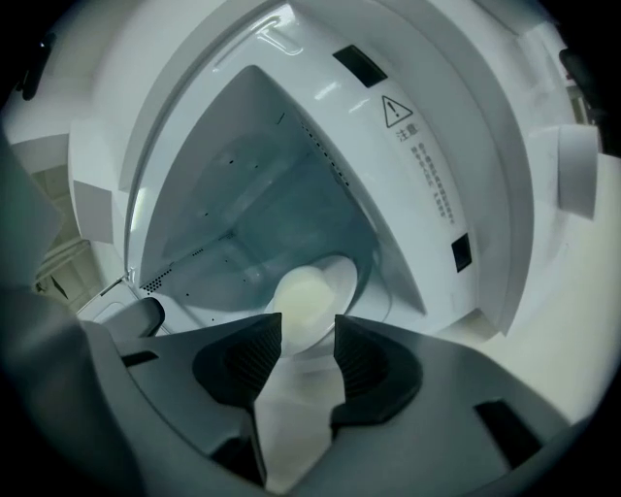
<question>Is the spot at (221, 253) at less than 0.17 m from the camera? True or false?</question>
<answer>False</answer>
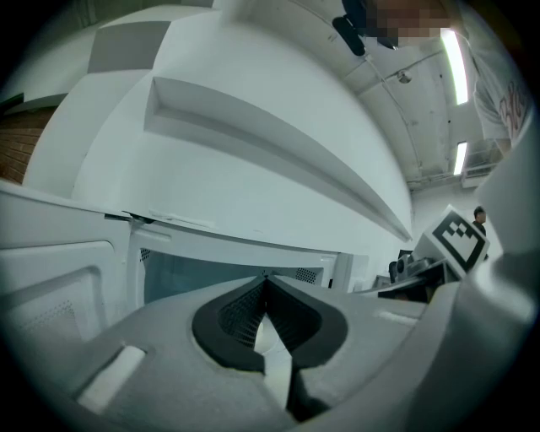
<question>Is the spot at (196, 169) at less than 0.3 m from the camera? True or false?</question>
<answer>False</answer>
